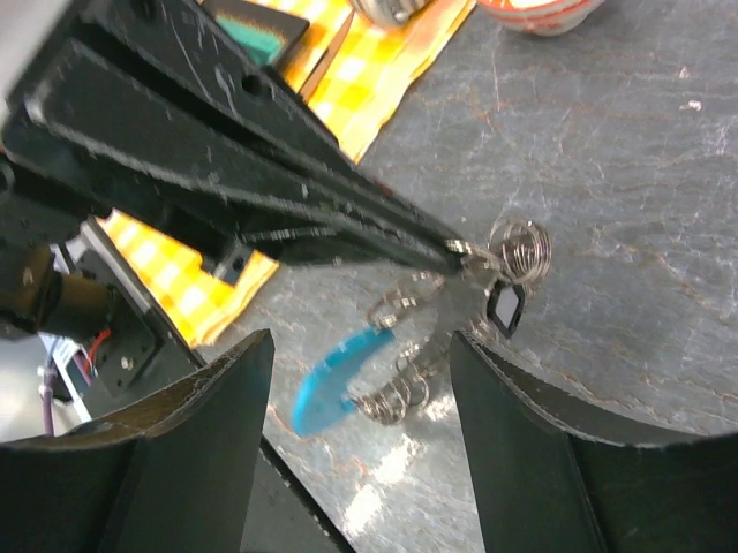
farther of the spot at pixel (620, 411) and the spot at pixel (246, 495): The spot at pixel (620, 411)
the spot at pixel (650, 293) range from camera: 10 inches
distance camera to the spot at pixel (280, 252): 7 inches
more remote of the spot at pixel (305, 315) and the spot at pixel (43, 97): The spot at pixel (305, 315)
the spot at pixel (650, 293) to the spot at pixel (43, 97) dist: 11 inches
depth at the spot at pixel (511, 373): 4 inches
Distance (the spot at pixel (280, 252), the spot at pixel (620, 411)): 8 inches
